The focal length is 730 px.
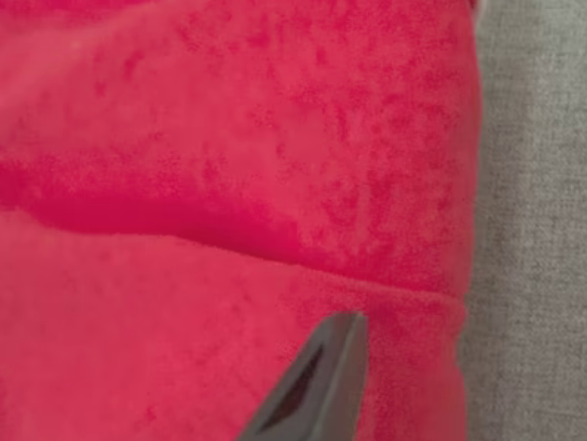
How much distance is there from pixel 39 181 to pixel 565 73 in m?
0.108

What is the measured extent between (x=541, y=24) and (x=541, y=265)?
0.200 feet

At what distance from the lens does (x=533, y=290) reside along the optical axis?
5.83 inches

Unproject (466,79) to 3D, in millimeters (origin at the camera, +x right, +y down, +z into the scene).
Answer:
(29, -25, 126)

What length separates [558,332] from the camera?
143 mm

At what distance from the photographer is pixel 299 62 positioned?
0.406 feet

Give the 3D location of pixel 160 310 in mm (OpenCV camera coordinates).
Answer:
(-20, 15, 128)

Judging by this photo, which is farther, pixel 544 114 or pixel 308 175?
pixel 544 114

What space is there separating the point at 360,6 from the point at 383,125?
0.020m

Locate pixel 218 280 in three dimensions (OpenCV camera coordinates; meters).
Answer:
(-0.011, 0.010, 0.125)

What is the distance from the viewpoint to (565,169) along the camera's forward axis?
15.3 centimetres

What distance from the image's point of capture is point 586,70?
0.520ft

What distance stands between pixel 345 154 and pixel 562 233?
5.7 cm

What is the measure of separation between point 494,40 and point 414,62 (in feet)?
0.202

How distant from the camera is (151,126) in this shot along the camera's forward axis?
5.22 inches

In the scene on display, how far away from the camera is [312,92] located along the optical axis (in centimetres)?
12.3

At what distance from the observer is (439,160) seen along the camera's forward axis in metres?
0.122

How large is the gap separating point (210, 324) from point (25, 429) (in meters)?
0.040

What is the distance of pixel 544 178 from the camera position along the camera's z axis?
15.5 cm
